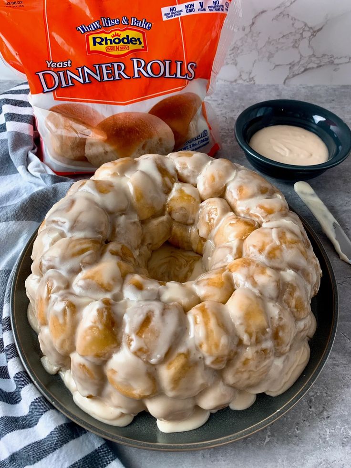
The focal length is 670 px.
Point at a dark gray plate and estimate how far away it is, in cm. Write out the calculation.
Pixel: (144, 421)
Endpoints: (32, 379), (321, 369)
Size in pixels = sqrt((321 - 32)^2 + (379 - 369)^2) = 289 px
True size: about 25.0 cm
Distance from the camera = focal length * true size / size in pixels = 670 * 25.0 / 289 = 58.0 cm
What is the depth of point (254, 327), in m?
0.542
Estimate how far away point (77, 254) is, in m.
0.575
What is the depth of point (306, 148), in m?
0.807
